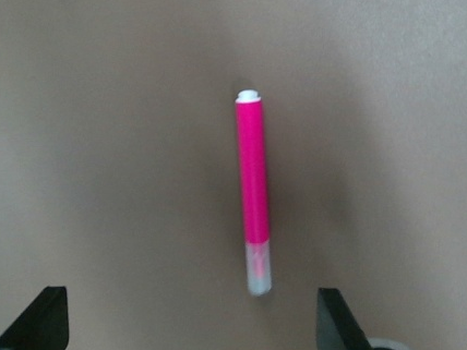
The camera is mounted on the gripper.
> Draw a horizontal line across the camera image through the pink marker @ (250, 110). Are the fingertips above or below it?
below
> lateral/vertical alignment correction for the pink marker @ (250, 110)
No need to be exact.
right 3 cm, up 7 cm
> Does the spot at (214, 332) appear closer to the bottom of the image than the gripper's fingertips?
yes
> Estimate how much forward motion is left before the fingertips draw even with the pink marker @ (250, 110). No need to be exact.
9 cm
